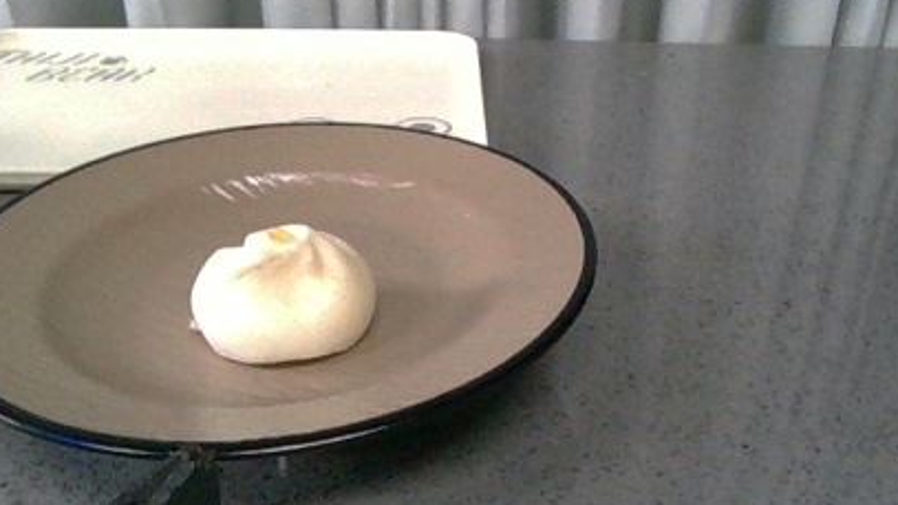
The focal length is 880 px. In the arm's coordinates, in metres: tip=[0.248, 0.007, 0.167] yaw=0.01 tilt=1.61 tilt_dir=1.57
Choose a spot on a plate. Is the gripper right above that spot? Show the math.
Plate: pixel (71, 336)
Where the gripper would land: below the image
Error right in the image ≈ -0.145 m
Error up in the image ≈ 0.166 m
Image right, in the arm's axes = (cos(yaw), sin(yaw)) = (cos(0.01), sin(0.01)) = (1.000, 0.010)
Image up, in the arm's axes = (-sin(yaw), cos(yaw)) = (-0.010, 1.000)
Move = error right × image right + error up × image up = -0.145 × (1.000, 0.010) + 0.166 × (-0.010, 1.000) = (-0.147, 0.165) m
Target = tip + move = (0.248, 0.007) + (-0.147, 0.165) = (0.101, 0.172) m
Length of the move = √((-0.147)² + 0.165²) = 0.221 m
Lined up (within 0.02 m)? 0.221 ≥ 0.02, so no
